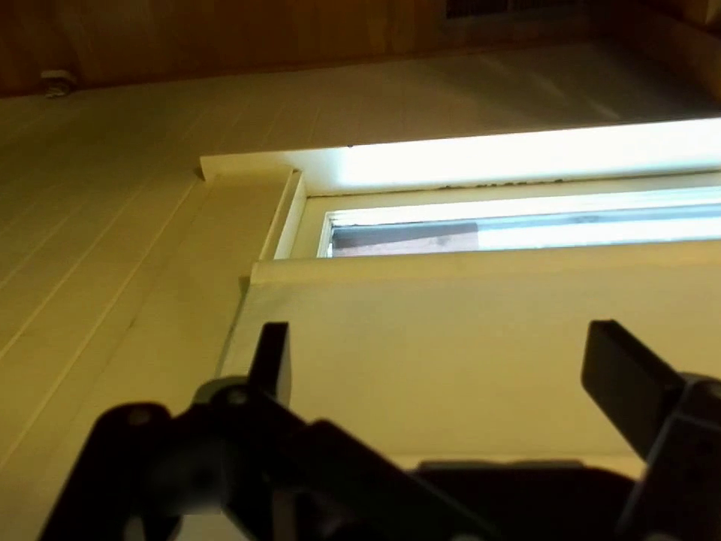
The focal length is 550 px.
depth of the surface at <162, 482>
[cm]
about 10.3 cm
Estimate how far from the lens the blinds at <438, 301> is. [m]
about 0.514 m
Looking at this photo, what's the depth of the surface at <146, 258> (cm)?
about 65.8 cm
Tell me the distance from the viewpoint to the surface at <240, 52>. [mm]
about 1335 mm
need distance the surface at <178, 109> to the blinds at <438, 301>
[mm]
about 893 mm
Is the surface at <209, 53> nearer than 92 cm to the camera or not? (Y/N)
N
